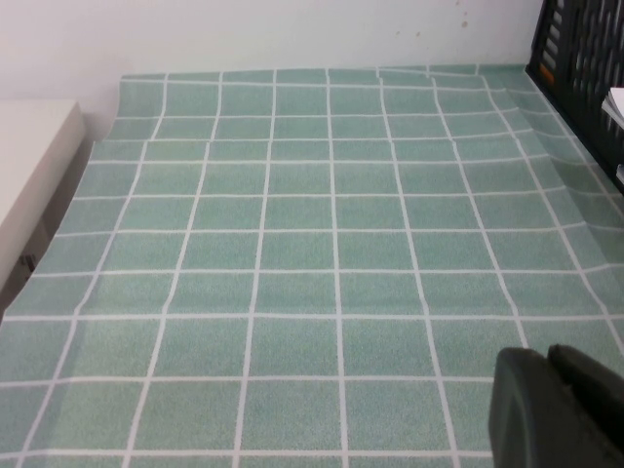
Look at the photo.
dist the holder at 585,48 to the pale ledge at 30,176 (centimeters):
44
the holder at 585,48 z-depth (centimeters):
48
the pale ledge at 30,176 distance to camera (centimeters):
44
